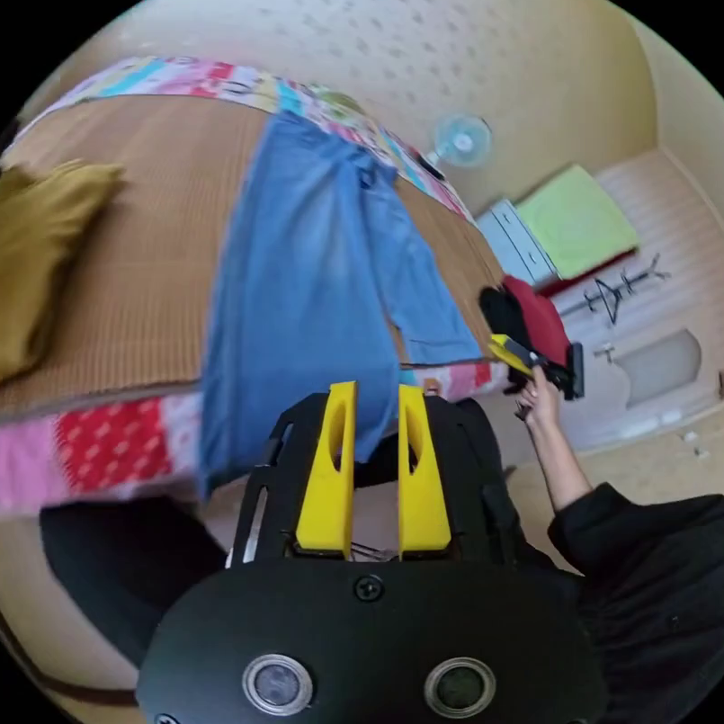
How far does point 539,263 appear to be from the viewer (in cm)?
163.5

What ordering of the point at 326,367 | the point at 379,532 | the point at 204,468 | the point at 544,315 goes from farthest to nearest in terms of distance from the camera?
the point at 379,532, the point at 544,315, the point at 326,367, the point at 204,468

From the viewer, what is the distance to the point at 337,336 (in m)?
0.306

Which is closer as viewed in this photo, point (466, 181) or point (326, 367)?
point (326, 367)

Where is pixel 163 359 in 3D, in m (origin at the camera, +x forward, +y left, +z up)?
(0.189, 0.179, 0.007)

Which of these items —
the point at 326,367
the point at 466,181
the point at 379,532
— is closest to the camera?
the point at 326,367

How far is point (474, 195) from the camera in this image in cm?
176.5

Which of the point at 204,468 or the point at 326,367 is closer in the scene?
the point at 204,468

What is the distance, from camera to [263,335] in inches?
9.83

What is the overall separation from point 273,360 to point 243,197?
0.888 ft

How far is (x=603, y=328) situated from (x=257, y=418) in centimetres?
245.5

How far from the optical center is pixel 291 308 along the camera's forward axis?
284 millimetres

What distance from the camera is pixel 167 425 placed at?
0.174 meters

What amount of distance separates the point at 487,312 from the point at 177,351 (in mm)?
759

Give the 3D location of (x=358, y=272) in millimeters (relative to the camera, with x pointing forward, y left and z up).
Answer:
(385, 7, 140)

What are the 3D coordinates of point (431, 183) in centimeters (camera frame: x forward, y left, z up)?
(106.1, -32.1, 89.6)

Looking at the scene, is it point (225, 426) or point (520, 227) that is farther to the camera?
point (520, 227)

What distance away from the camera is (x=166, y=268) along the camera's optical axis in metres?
0.218

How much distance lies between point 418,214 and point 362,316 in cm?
58.0

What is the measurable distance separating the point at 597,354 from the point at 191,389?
2.469 meters

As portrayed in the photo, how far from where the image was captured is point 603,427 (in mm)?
1479

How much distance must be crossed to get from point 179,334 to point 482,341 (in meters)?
0.627

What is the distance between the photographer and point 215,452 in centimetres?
19.0
